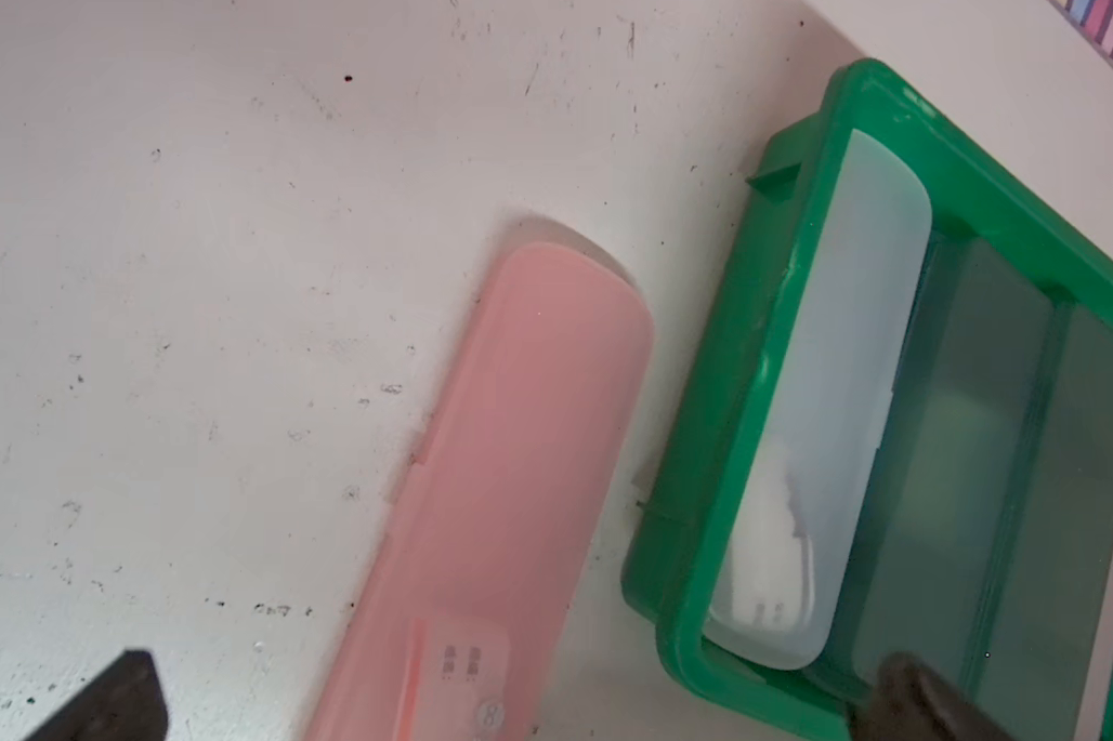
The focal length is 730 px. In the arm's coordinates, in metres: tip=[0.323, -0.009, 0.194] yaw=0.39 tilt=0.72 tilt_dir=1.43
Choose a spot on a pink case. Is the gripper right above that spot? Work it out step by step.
Pink case: pixel (423, 716)
Going straight down, the gripper lands at: (304, 503)
Gap right in the picture ~ 0.046 m
Gap up in the picture ~ -0.075 m
Picture right, in the arm's axes = (cos(yaw), sin(yaw)) = (cos(0.39), sin(0.39)) = (0.925, 0.380)
Picture up, in the arm's axes = (-sin(yaw), cos(yaw)) = (-0.380, 0.925)
Move = gap right * picture right + gap up * picture up = 0.046 * (0.925, 0.380) + (-0.075) * (-0.380, 0.925) = (0.071, -0.052) m
Goal = tip + move = (0.323, -0.009) + (0.071, -0.052) = (0.394, -0.061) m
Length of the move = sqrt(0.071**2 + (-0.052)**2) = 0.088 m
Lined up (within 0.02 m)? 0.088 >= 0.02, so no
